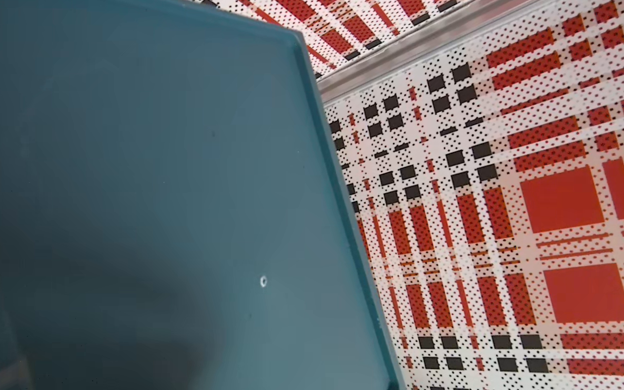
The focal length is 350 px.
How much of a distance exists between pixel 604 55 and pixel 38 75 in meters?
0.61

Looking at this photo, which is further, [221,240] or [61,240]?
[221,240]

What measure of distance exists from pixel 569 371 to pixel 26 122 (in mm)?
646

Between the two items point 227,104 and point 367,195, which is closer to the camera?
point 227,104

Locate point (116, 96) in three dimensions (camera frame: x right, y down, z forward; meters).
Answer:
(-0.055, -0.026, 0.092)

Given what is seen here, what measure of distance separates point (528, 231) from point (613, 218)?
0.268ft

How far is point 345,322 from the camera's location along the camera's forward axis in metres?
0.18

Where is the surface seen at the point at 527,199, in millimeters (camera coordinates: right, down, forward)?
(280, 9, 546)

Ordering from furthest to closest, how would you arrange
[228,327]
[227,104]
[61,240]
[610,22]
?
[610,22] > [227,104] > [228,327] > [61,240]

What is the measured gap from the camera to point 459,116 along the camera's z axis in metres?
0.58

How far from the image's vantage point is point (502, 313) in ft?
1.84

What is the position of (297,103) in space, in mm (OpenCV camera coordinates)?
(-9, -43, 187)

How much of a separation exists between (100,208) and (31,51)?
0.125 feet

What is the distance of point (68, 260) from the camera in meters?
0.07

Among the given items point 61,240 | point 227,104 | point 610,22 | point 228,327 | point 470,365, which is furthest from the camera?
point 470,365

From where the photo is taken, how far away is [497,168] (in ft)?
1.84

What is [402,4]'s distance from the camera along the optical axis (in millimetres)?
490

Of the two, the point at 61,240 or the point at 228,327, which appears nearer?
the point at 61,240

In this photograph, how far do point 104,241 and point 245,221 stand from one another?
2.23 inches

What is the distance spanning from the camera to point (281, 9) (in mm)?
428

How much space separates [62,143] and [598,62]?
604 mm

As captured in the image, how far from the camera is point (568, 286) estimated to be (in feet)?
1.73

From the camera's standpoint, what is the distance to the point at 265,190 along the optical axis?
0.472ft
